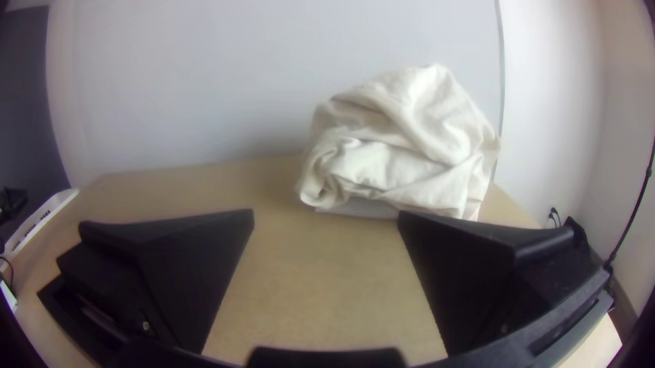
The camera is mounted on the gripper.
If you measured from the camera, would pixel column 247, row 176 or pixel column 275, row 275 be closer?

Pixel column 275, row 275

What is the distance between the camera and pixel column 287, row 161 (centimetres)?

54.3 centimetres

From where this photo was taken, how far away is pixel column 263, row 343 (centimetres)?

15.2 centimetres

Which one is farther, camera-wise: pixel column 466, row 200 or pixel column 152, row 148?

Pixel column 152, row 148

I want to know how far pixel column 299, row 147 is from the camera. (Unit: centimetres)

70.3 centimetres

Kindly provide the distance between pixel column 466, row 200 and pixel column 299, row 147. (Unit: centimetres)

54.8 centimetres

